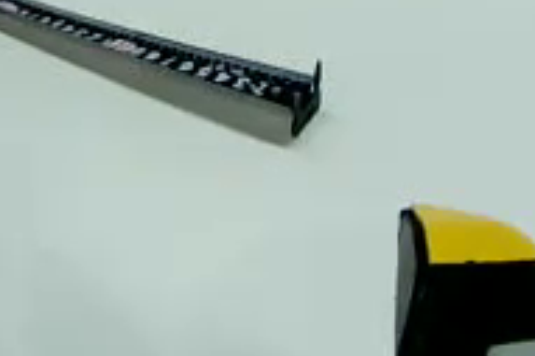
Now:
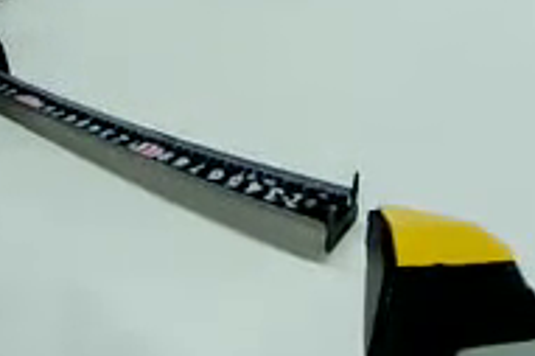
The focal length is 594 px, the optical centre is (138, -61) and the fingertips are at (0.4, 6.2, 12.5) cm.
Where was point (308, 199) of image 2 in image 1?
[274, 87]
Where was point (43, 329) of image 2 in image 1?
[28, 223]
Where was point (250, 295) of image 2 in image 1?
[224, 185]
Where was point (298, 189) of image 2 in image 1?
[264, 77]
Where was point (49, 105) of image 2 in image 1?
[23, 9]
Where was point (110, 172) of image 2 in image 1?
[85, 69]
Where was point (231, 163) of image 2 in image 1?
[199, 56]
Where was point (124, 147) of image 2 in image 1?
[98, 44]
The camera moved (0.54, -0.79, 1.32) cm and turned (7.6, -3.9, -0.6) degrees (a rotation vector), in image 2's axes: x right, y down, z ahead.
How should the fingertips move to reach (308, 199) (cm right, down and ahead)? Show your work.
Match in image 1: (274, 87)
Lens distortion: too large to triangulate
Depth by eye ≈ 20.6 cm
Right of the camera ≈ 6.5 cm
Down from the camera ≈ 10.0 cm
Offset = (right, down, depth) - fingertips = (6.5, 10.0, 20.6) - (0.4, 6.2, 12.5) = (6.1, 3.8, 8.1) cm
Between the fingers? no
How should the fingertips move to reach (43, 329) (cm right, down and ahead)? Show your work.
Match in image 1: (28, 223)
Lens distortion: too large to triangulate
Depth by eye ≈ 19.3 cm
Right of the camera ≈ -3.7 cm
Down from the camera ≈ 15.2 cm
Offset = (right, down, depth) - fingertips = (-3.7, 15.2, 19.3) - (0.4, 6.2, 12.5) = (-4.1, 9.0, 6.8) cm
Between the fingers? no
